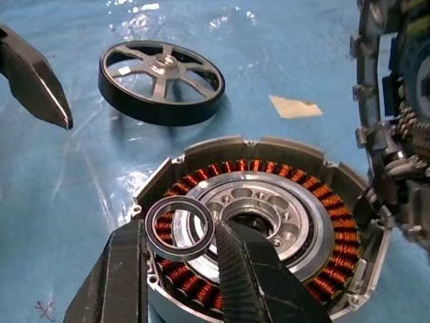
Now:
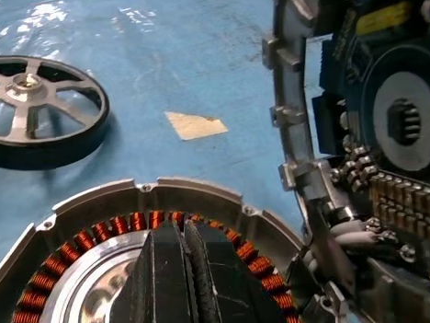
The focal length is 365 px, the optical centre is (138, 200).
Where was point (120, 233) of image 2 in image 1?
[229, 171]
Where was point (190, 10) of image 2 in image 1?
[300, 12]
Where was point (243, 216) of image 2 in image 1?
[324, 168]
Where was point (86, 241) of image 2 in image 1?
[204, 174]
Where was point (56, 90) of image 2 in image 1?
[186, 69]
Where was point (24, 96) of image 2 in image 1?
[162, 70]
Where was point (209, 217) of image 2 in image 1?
[297, 167]
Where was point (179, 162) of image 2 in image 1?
[277, 134]
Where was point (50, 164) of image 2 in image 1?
[179, 122]
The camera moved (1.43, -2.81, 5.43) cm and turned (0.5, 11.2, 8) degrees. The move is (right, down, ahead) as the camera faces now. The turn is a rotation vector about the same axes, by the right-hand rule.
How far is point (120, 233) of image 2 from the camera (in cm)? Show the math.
In image 1: (229, 171)
Lens distortion: small
Without the rotation = (229, 171) rotated by (-0.5, -11.2, -8) degrees = (152, 168)
Parallax in y = 168 − 233 = -65 px
Pixels from centre = 168 − 200 = -32 px
Depth = (focal length × move down − pixels from centre × move ahead) ÷ parallax = (365 × (-2.81) − (-32) × 5.43) ÷ (-65) = (-1025.65 − (-173.76)) ÷ (-65) = -851.89 ÷ (-65) = 13.1 cm
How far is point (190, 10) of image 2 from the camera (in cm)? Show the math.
In image 1: (300, 12)
Lens distortion: small
Without the rotation = (300, 12) rotated by (-0.5, -11.2, -8) degrees = (195, 12)
Parallax in x = 195 − 190 = 5 px, too small to triangulate
Estimated depth ≈ 30.1 cm
